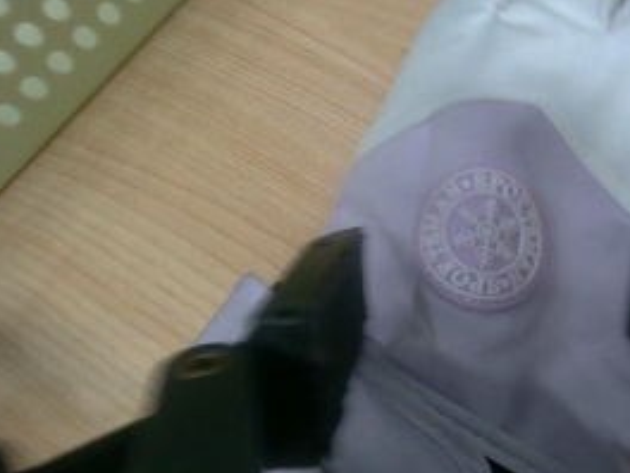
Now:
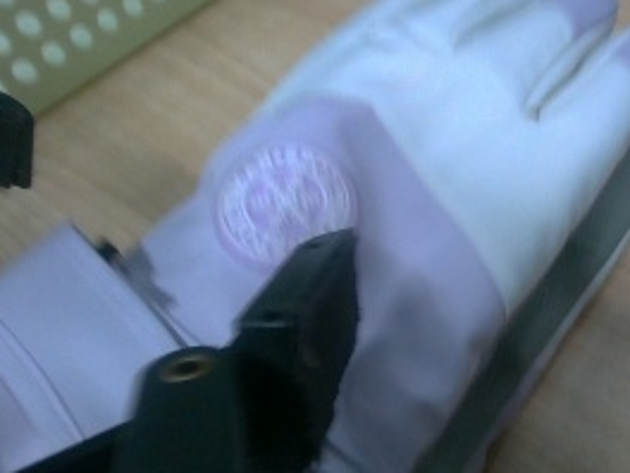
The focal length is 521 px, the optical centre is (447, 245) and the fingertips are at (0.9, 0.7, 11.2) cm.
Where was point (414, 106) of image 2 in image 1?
[579, 102]
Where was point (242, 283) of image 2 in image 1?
[469, 328]
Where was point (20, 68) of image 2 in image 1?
[30, 85]
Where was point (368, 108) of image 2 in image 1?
[536, 111]
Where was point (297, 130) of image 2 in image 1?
[470, 149]
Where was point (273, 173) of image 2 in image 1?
[468, 206]
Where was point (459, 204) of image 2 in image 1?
out of view
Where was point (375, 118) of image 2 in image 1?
[545, 122]
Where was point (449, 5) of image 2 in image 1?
out of view
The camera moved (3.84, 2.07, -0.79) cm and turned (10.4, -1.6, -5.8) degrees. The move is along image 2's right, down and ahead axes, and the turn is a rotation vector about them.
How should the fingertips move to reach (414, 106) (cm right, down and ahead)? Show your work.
Match in image 1: (579, 102)
Lens distortion: small
Without the rotation = (579, 102) rotated by (-10.4, 1.6, 5.8) degrees = (599, 213)
Shift in x = 599 - 414 = 185 px
Pixels from centre = 599 - 447 = 152 px
Depth = (focal length * move right - pixels from centre * move ahead) / shift = (521 * 3.84 - 152 * (-0.79)) / 185 = (2000.64 - (-120.08)) / 185 = 2120.72 / 185 = 11.5 cm
Right of the camera = (x - centre x) * depth / focal length = (414 - 447) * 11.5 / 521 = -0.7 cm
Down from the camera = (y - centre y) * depth / focal length = (106 - 245) * 11.5 / 521 = -3.1 cm
From the fingertips = (right, down, depth) - fingertips = (-0.7, -3.1, 11.5) - (0.9, 0.7, 11.2) = (-1.6, -3.8, 0.3) cm
Between the fingers? no
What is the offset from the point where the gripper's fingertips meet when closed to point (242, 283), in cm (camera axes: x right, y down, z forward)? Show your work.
Match in image 1: (469, 328)
Lens distortion: small
Without the rotation = (469, 328) rotated by (-10.4, 1.6, 5.8) degrees = (471, 432)
Shift in x = 471 - 242 = 229 px
Pixels from centre = 471 - 447 = 24 px
Depth = (focal length * move right - pixels from centre * move ahead) / shift = (521 * 3.84 - 24 * (-0.79)) / 229 = (2000.64 - (-18.96)) / 229 = 2019.6 / 229 = 8.8 cm
Right of the camera = (x - centre x) * depth / focal length = (242 - 447) * 8.8 / 521 = -3.5 cm
Down from the camera = (y - centre y) * depth / focal length = (283 - 245) * 8.8 / 521 = 0.6 cm
From the fingertips = (right, down, depth) - fingertips = (-3.5, 0.6, 8.8) - (0.9, 0.7, 11.2) = (-4.4, -0.1, -2.4) cm
Between the fingers? maybe
